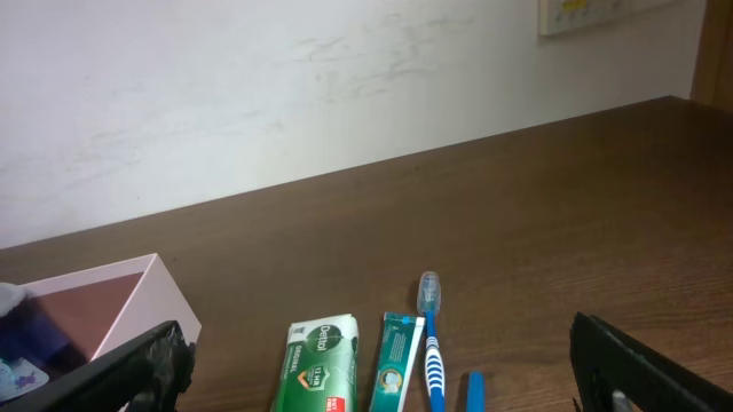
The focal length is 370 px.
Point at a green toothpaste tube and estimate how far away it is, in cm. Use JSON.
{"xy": [401, 333], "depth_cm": 29.1}
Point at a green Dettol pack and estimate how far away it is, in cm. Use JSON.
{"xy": [316, 389], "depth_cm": 24.2}
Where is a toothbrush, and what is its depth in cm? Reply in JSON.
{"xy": [428, 295], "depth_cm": 31.0}
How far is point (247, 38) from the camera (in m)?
0.527
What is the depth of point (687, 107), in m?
0.570
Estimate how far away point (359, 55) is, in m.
0.550
